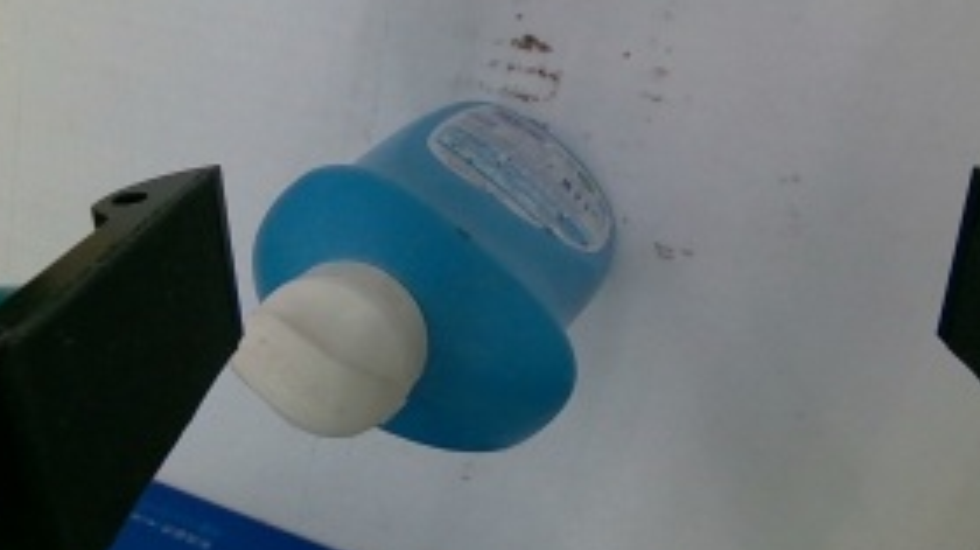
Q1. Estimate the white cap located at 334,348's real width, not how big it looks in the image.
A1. Around 3.1 centimeters, I'd say.

